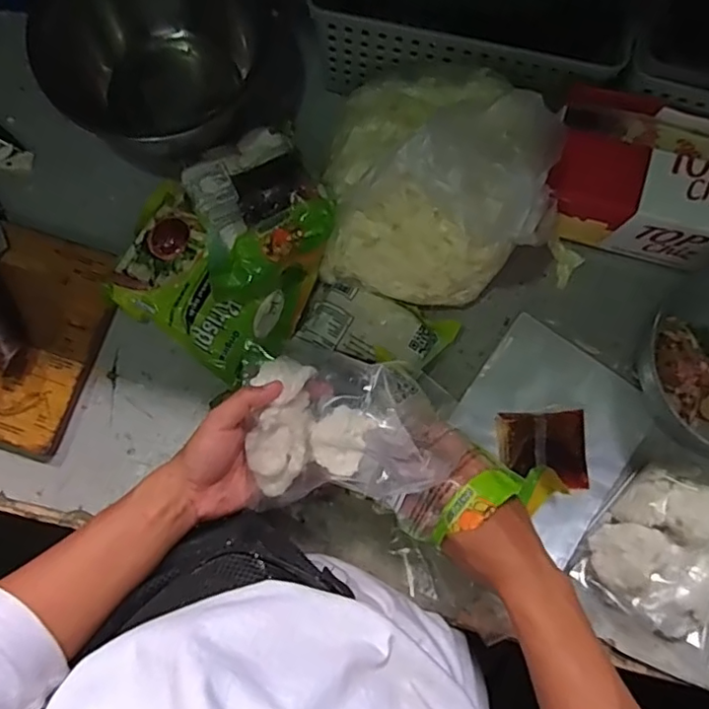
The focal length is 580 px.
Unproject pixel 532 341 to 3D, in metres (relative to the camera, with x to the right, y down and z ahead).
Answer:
(0.167, -0.012, 0.559)

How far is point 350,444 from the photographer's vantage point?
431 millimetres

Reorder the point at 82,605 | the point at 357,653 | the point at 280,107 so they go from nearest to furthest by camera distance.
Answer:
the point at 357,653, the point at 82,605, the point at 280,107

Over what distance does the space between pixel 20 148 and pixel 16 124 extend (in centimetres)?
2.7

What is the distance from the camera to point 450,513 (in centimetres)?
43.0

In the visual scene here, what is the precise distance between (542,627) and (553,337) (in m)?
0.265

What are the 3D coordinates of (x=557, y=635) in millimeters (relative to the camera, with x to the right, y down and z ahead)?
(135, 188, 392)

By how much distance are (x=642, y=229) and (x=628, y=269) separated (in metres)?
0.050

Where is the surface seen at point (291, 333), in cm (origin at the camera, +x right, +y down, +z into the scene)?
(-5.9, -1.9, 53.5)

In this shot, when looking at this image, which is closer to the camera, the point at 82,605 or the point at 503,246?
the point at 82,605

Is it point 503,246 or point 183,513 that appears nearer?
point 183,513

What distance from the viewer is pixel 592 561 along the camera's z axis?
1.672ft

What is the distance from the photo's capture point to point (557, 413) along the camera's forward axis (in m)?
0.536

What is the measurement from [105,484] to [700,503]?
0.516m

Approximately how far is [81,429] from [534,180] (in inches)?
17.35

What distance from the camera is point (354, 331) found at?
52.7cm

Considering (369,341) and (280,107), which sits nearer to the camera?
(369,341)

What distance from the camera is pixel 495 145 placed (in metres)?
0.442

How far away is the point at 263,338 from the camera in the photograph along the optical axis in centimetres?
53.3

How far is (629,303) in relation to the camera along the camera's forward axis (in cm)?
56.9

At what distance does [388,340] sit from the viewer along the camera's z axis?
530 mm

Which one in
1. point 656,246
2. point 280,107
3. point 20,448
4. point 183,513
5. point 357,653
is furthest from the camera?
point 280,107

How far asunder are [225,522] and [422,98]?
0.400 m
